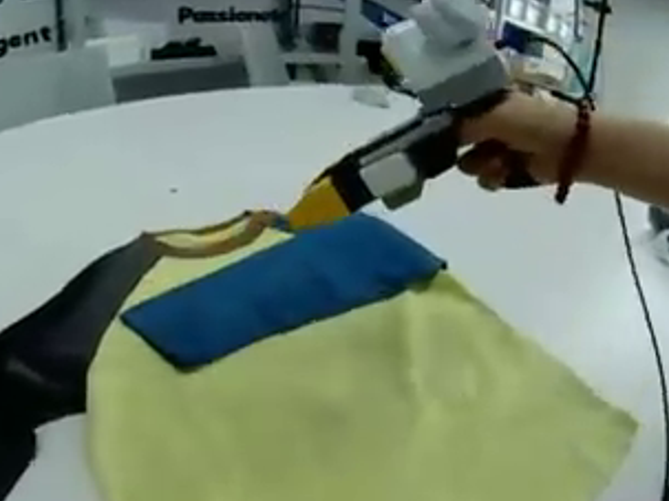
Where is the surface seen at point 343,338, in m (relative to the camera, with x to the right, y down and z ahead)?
(0.007, 0.067, 0.356)

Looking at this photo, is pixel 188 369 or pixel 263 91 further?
pixel 263 91

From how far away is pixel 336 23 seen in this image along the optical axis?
10.288ft

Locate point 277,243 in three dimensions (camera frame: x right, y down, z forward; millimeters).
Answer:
(-57, -7, 466)

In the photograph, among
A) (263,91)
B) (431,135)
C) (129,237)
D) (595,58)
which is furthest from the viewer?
(595,58)

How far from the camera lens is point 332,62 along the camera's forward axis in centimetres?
267.5

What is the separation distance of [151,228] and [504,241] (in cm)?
42.0

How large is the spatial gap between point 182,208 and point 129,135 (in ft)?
1.160

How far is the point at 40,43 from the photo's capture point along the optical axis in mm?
2034

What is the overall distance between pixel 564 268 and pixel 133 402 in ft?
1.668

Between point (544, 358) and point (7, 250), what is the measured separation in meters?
0.544

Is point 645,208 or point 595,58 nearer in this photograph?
point 645,208

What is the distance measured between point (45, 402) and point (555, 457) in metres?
0.356

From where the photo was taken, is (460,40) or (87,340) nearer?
(460,40)

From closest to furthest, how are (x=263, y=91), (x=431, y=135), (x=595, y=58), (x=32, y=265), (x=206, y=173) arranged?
1. (x=431, y=135)
2. (x=32, y=265)
3. (x=206, y=173)
4. (x=263, y=91)
5. (x=595, y=58)

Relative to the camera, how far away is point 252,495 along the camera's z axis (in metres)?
0.229

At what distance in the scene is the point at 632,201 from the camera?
94.4cm

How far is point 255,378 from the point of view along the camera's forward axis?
30.6cm

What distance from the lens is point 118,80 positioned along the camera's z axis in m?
1.935

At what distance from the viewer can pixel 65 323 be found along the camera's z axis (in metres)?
0.309

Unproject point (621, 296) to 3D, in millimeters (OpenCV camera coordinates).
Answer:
(366, 35, 513)

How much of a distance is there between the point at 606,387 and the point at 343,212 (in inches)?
10.96

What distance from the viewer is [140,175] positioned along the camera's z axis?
1.992 ft
